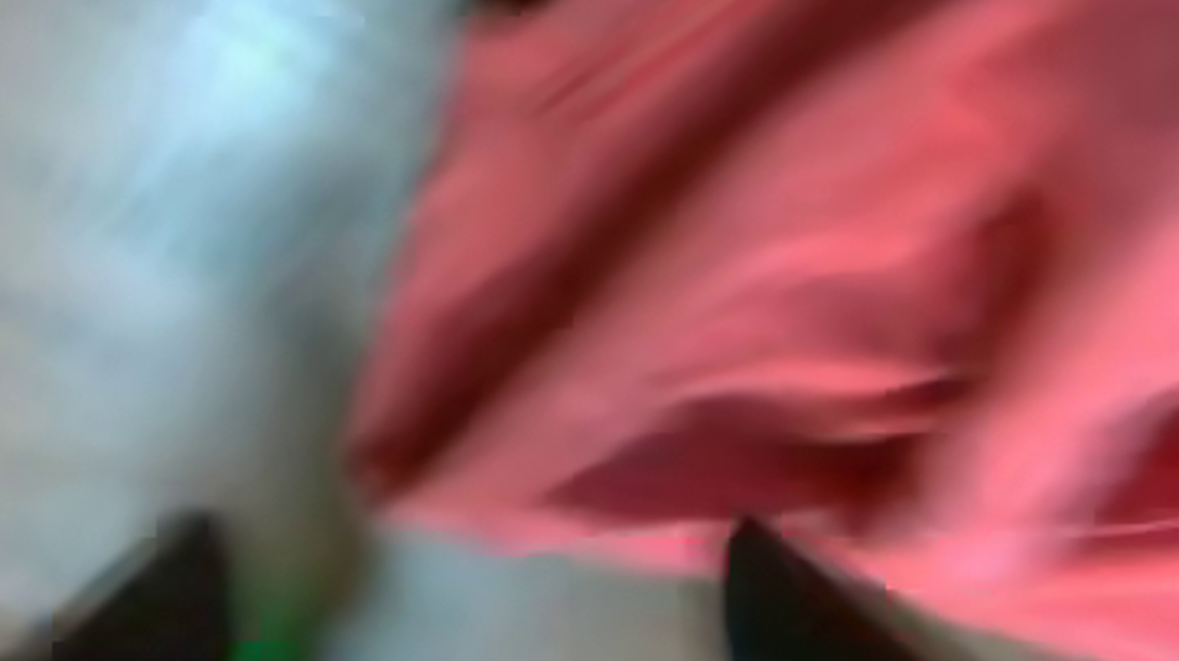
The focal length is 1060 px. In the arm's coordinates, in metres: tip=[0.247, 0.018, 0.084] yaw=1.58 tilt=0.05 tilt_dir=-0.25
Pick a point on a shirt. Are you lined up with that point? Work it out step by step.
Shirt: at (1056, 89)
Going straight down, the gripper lands at: (481, 104)
Error right in the image ≈ 0.088 m
Error up in the image ≈ 0.011 m
Image right, in the arm's axes = (cos(yaw), sin(yaw)) = (cos(1.58), sin(1.58)) = (-0.009, 1.000)
Image up, in the arm's axes = (-sin(yaw), cos(yaw)) = (-1.000, -0.009)
Move = error right * image right + error up * image up = 0.088 * (-0.009, 1.000) + 0.011 * (-1.000, -0.009) = (-0.012, 0.088) m
New position = tip + move = (0.247, 0.018) + (-0.012, 0.088) = (0.235, 0.106) m
Length of the move = sqrt((-0.012)^2 + 0.088^2) = 0.089 m
Lined up (within 0.02 m)? 0.089 >= 0.02, so no
